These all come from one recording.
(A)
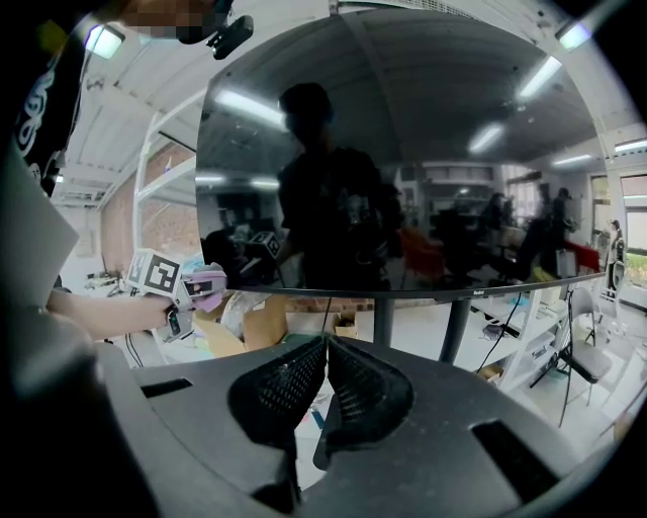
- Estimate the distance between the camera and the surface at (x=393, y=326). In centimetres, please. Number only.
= 86.9
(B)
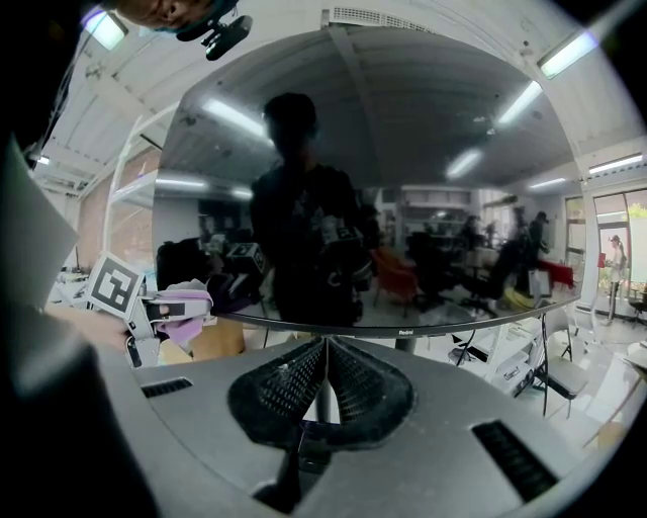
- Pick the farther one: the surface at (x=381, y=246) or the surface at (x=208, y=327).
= surface at (x=208, y=327)
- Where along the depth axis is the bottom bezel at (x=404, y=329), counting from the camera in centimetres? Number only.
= 19.1
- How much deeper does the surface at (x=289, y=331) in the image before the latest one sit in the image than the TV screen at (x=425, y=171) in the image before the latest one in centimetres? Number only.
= 65.6
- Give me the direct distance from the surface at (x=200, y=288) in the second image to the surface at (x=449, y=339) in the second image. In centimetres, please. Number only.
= 124.4
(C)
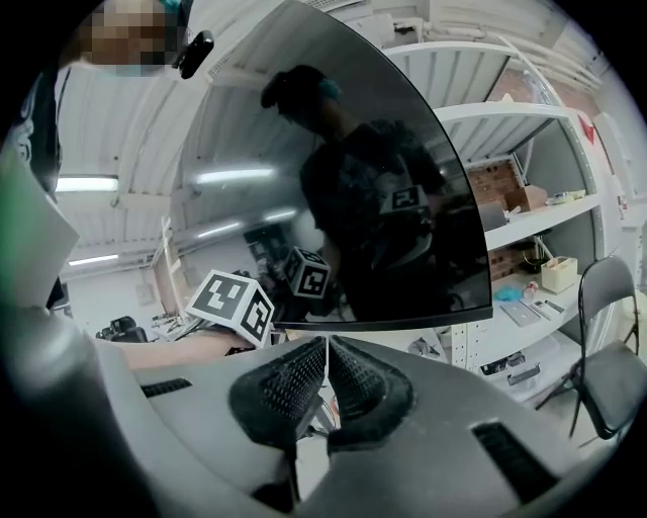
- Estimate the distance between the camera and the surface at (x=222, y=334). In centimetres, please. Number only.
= 15.0
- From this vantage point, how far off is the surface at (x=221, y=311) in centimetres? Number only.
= 13.6
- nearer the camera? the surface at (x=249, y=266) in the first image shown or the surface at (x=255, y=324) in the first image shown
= surface at (x=249, y=266) in the first image shown
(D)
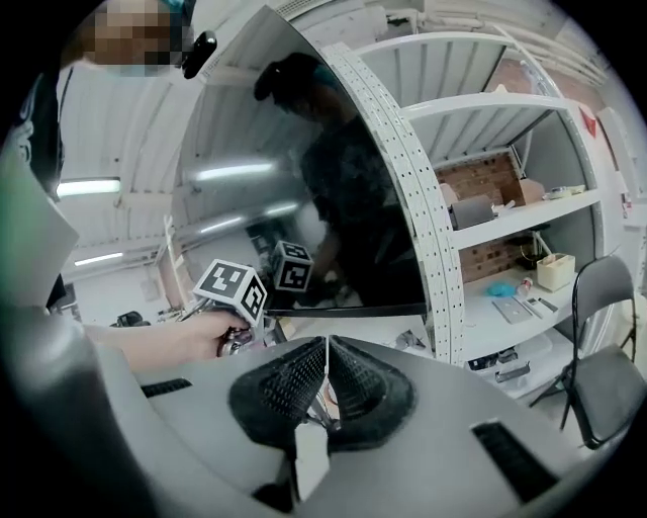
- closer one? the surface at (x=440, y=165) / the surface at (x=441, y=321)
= surface at (x=441, y=321)
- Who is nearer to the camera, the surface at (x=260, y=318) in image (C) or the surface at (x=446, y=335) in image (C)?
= surface at (x=260, y=318) in image (C)
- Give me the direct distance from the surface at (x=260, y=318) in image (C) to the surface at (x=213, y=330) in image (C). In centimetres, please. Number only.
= 5.9
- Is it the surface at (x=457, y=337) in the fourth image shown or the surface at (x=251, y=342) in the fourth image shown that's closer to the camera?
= surface at (x=251, y=342) in the fourth image shown
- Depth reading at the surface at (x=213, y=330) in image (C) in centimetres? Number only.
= 14.9
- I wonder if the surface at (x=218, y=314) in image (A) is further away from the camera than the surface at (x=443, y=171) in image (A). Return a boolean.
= true
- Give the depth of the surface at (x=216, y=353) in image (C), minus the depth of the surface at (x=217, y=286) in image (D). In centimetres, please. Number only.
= -3.4
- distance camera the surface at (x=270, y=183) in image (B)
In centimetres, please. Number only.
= 20.5
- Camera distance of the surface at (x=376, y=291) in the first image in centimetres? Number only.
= 24.3
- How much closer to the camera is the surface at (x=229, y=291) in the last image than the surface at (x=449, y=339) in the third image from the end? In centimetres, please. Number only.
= 59.1
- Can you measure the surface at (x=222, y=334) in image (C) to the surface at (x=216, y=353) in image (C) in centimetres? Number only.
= 2.8
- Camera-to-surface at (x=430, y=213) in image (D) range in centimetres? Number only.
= 41.0
